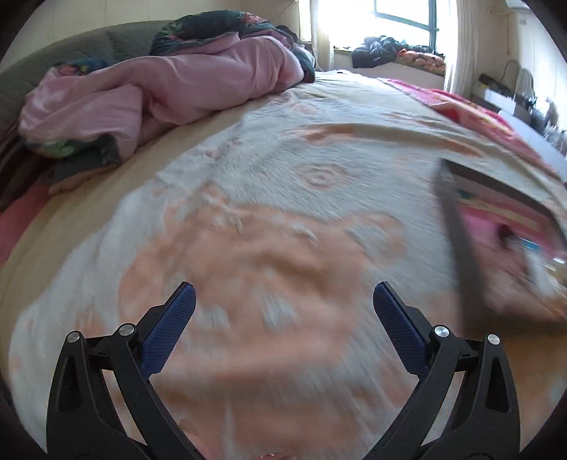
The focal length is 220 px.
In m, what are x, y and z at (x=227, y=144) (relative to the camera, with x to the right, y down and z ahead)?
(-0.092, -0.134, 0.337)

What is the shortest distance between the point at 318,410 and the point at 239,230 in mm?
163

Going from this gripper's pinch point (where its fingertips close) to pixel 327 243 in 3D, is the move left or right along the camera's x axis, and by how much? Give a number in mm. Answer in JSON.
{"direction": "right", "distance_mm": 39}

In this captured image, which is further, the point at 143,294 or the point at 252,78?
the point at 252,78

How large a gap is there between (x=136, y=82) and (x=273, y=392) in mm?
574

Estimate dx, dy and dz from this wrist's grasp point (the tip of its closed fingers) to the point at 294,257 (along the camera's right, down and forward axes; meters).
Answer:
(0.010, -0.008, 0.050)

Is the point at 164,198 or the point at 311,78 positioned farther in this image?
the point at 311,78

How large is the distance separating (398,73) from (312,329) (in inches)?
110.00

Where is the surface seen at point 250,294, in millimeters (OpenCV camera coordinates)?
(-24, 51, 155)

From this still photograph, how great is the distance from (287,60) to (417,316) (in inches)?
30.27

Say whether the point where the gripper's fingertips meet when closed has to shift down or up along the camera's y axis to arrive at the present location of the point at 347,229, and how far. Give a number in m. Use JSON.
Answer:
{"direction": "up", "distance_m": 0.031}

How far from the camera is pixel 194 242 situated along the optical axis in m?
0.192

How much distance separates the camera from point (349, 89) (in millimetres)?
726

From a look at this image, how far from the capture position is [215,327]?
0.135 metres

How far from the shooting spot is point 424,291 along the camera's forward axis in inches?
5.54

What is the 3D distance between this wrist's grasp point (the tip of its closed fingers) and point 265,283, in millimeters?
36

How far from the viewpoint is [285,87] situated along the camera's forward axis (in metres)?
0.646

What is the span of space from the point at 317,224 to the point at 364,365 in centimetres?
13.5

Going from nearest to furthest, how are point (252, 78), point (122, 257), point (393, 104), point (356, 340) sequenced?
point (356, 340)
point (122, 257)
point (252, 78)
point (393, 104)

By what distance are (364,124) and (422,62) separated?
2.572 m

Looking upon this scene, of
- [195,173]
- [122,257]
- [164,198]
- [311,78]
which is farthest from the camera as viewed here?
[311,78]

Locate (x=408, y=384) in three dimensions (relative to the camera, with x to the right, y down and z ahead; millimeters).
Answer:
(77, 98, 91)

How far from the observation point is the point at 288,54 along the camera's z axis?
1.834 ft

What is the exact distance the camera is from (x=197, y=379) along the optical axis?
10.1 cm

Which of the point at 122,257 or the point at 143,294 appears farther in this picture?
the point at 122,257

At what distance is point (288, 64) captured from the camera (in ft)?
1.913

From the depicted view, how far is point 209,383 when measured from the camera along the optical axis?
0.100 metres
